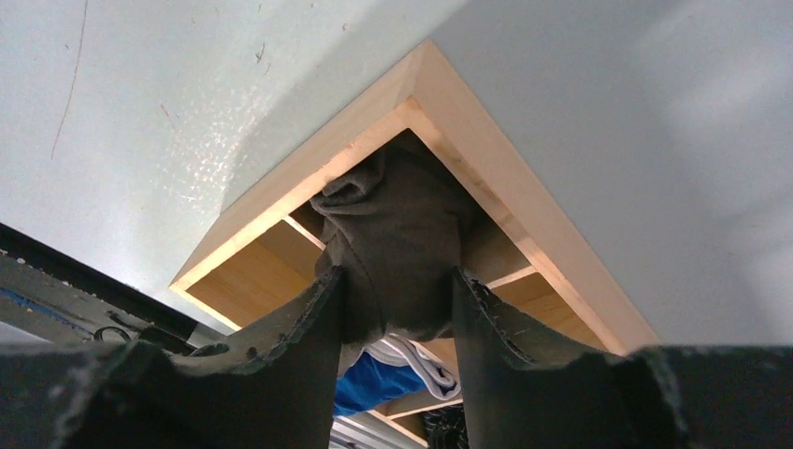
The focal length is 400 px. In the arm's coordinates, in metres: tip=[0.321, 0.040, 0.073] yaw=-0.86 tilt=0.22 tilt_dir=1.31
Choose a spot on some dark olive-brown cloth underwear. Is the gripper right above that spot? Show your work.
Dark olive-brown cloth underwear: at (396, 243)
Where the gripper would land: (398, 272)
Offset right in the image: about -0.001 m
Offset up in the image: about 0.016 m
Image right, in the arm's axes = (cos(yaw), sin(yaw)) = (cos(-0.86), sin(-0.86)) = (0.652, -0.758)
Image up, in the arm's axes = (-sin(yaw), cos(yaw)) = (0.758, 0.652)
Move = offset right * image right + offset up * image up = -0.001 * (0.652, -0.758) + 0.016 * (0.758, 0.652) = (0.011, 0.011) m
Goal = tip + move = (0.321, 0.040) + (0.011, 0.011) = (0.332, 0.051) m
Length of the move = sqrt(0.011^2 + 0.011^2) = 0.016 m
Lined up (within 0.02 m)? 0.016 < 0.02, so yes
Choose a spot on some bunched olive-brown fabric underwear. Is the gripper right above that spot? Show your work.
Bunched olive-brown fabric underwear: at (396, 210)
Where the gripper would land: (398, 272)
Offset right in the image: about -0.001 m
Offset up in the image: about 0.025 m
Image right, in the arm's axes = (cos(yaw), sin(yaw)) = (cos(-0.86), sin(-0.86)) = (0.652, -0.758)
Image up, in the arm's axes = (-sin(yaw), cos(yaw)) = (0.758, 0.652)
Move = offset right * image right + offset up * image up = -0.001 * (0.652, -0.758) + 0.025 * (0.758, 0.652) = (0.018, 0.017) m
Goal = tip + move = (0.321, 0.040) + (0.018, 0.017) = (0.339, 0.057) m
Length of the move = sqrt(0.018^2 + 0.017^2) = 0.025 m
Lined up (within 0.02 m)? 0.025 >= 0.02, so no
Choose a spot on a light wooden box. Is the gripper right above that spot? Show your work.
Light wooden box: at (524, 235)
Where the gripper would land: (398, 272)
Offset right in the image: about 0.043 m
Offset up in the image: about 0.019 m
Image right, in the arm's axes = (cos(yaw), sin(yaw)) = (cos(-0.86), sin(-0.86)) = (0.652, -0.758)
Image up, in the arm's axes = (-sin(yaw), cos(yaw)) = (0.758, 0.652)
Move = offset right * image right + offset up * image up = 0.043 * (0.652, -0.758) + 0.019 * (0.758, 0.652) = (0.042, -0.020) m
Goal = tip + move = (0.321, 0.040) + (0.042, -0.020) = (0.363, 0.020) m
Length of the move = sqrt(0.042^2 + (-0.020)^2) = 0.047 m
Lined up (within 0.02 m)? 0.047 >= 0.02, so no
